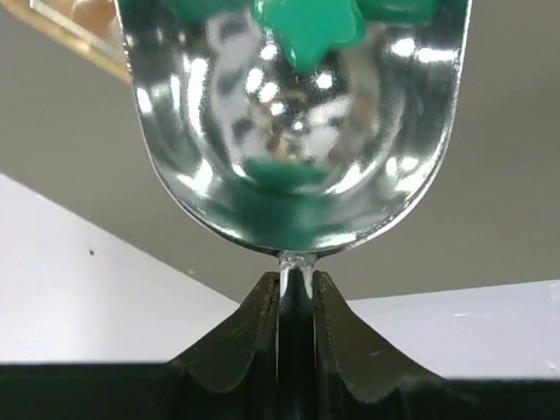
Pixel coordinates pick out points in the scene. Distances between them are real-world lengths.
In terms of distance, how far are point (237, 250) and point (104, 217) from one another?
178mm

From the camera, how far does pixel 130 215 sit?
59.2cm

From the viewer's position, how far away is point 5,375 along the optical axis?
34mm

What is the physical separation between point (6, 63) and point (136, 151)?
5.02 inches

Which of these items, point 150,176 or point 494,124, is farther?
point 150,176

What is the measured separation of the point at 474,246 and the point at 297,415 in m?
0.43

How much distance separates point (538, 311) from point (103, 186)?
1.757 ft

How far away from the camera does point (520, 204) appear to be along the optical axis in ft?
1.31

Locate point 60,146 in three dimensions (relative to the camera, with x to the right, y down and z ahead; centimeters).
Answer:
(-22.4, -6.5, 49.0)

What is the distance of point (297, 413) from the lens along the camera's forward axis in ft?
0.32

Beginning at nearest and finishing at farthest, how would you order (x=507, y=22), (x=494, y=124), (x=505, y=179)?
1. (x=507, y=22)
2. (x=494, y=124)
3. (x=505, y=179)

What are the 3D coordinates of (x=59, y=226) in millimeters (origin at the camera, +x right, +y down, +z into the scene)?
(-287, 22, 620)

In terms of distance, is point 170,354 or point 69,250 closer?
point 69,250

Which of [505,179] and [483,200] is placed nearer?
[505,179]

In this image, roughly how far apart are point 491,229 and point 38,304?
529mm

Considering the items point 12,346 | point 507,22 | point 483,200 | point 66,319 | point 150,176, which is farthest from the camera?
point 66,319

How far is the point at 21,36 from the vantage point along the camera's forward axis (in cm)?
36.5

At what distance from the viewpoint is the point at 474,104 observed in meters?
0.32

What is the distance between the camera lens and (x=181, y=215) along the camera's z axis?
1.834 feet

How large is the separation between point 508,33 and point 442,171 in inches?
5.41

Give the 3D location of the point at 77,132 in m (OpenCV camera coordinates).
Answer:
(-0.194, -0.074, 0.459)

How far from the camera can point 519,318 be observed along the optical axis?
1.852 feet

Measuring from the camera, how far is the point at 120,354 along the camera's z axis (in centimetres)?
64.3
